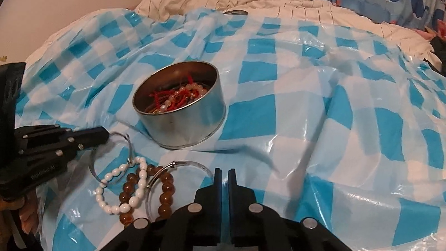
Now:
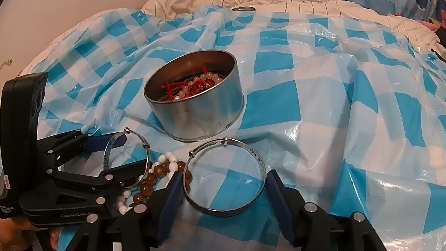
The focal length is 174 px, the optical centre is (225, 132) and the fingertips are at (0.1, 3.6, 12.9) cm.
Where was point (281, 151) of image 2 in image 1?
[256, 162]
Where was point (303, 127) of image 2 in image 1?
[277, 141]
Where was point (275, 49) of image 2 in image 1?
[261, 58]
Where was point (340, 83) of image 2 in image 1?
[319, 97]
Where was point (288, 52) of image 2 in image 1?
[273, 62]
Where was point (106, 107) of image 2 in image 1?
[97, 110]
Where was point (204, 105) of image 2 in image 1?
[187, 117]
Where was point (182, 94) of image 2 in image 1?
[168, 103]
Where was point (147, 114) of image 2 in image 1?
[135, 121]
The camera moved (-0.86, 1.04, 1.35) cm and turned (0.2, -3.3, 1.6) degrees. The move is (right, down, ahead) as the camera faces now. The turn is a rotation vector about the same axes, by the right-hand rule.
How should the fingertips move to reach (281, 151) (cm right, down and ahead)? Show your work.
Same point in image 1: (256, 162)
Lens distortion: too large to triangulate
Depth by eye ≈ 13.2 cm
Right of the camera ≈ 4.5 cm
Down from the camera ≈ 1.5 cm
Offset = (right, down, depth) − fingertips = (4.5, 1.5, 13.2) − (0.1, 3.6, 12.9) = (4.4, -2.1, 0.3) cm
Between the fingers? no
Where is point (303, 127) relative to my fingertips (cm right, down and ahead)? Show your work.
Same point in image 1: (277, 141)
Lens distortion: too large to triangulate
Depth by eye ≈ 12.8 cm
Right of the camera ≈ 6.2 cm
Down from the camera ≈ -0.4 cm
Offset = (right, down, depth) − fingertips = (6.2, -0.4, 12.8) − (0.1, 3.6, 12.9) = (6.1, -4.0, -0.1) cm
Between the fingers? no
